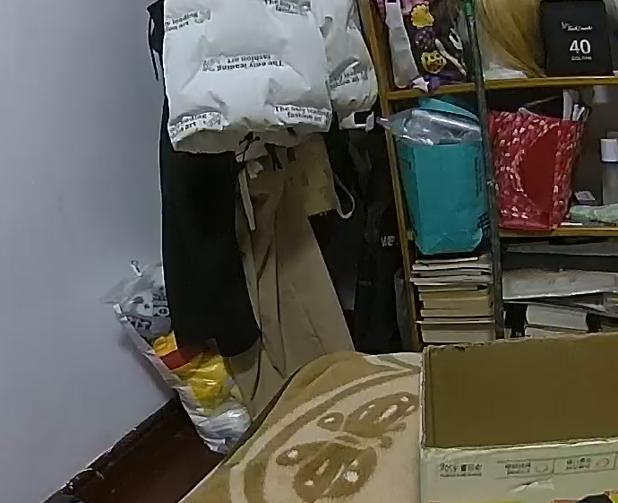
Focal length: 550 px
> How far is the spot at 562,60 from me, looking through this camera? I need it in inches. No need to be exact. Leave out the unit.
40
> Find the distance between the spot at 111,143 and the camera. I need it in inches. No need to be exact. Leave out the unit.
49
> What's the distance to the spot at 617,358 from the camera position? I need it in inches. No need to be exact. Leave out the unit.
16
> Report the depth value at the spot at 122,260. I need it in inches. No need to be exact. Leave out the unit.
50
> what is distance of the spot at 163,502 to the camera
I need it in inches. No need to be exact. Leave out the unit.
47
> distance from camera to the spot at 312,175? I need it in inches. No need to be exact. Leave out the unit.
49
